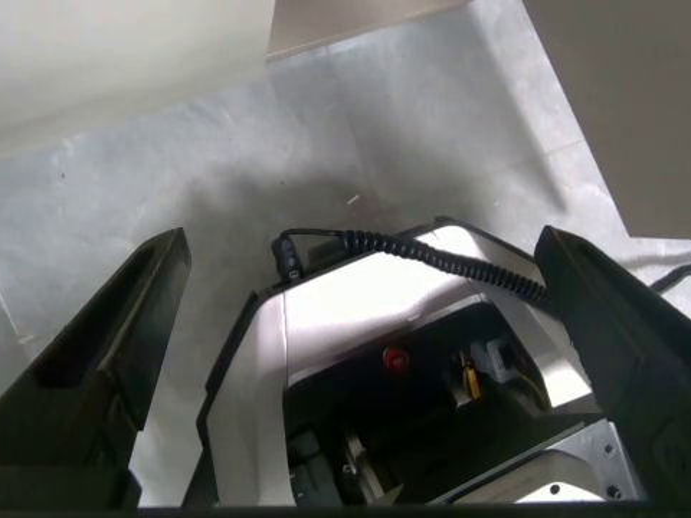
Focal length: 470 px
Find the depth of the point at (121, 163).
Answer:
I'd say 25.5 inches.
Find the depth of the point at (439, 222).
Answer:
I'd say 21.3 inches.
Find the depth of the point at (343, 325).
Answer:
I'd say 20.1 inches.
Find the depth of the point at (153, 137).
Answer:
I'd say 25.7 inches.
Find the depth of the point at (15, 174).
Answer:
I'd say 24.2 inches.
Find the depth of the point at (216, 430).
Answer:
I'd say 19.7 inches.
